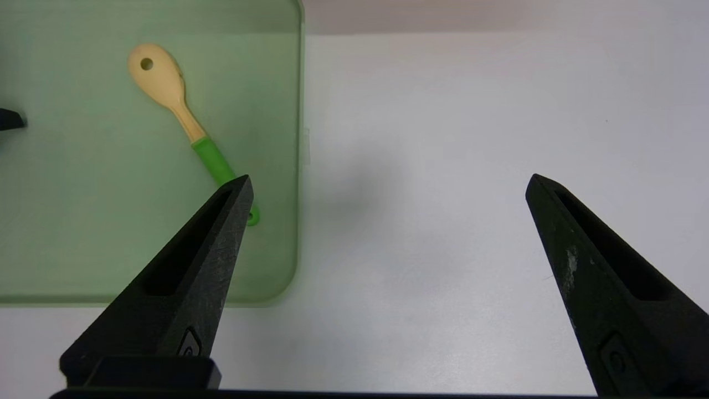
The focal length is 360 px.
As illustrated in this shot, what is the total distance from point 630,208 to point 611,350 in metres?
0.269

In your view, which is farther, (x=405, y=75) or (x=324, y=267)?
(x=405, y=75)

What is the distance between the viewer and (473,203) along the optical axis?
0.944 ft

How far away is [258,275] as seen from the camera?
0.921ft

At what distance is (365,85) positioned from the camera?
0.997 feet

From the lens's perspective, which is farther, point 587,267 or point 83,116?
point 83,116

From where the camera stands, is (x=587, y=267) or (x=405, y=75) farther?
(x=405, y=75)

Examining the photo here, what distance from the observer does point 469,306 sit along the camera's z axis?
0.904 feet

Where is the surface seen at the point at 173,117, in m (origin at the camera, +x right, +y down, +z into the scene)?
(-0.155, -0.071, 0.300)

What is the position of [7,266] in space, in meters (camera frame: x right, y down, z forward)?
(-0.279, 0.052, 0.284)

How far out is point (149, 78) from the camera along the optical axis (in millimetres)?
284

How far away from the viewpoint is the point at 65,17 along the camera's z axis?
12.34 inches

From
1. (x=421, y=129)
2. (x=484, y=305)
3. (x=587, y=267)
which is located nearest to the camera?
(x=587, y=267)

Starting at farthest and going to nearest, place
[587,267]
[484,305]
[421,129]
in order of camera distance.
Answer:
1. [421,129]
2. [484,305]
3. [587,267]

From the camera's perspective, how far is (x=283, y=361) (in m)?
0.272

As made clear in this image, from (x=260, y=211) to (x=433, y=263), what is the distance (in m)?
0.143

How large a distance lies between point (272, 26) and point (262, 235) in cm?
18.1

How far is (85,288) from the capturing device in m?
0.281

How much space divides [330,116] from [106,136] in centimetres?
18.9

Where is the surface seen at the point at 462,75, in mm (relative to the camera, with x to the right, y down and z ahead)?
(89, -108, 304)

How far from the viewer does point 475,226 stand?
0.934 ft

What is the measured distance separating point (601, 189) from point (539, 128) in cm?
6.9

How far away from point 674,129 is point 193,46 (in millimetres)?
411
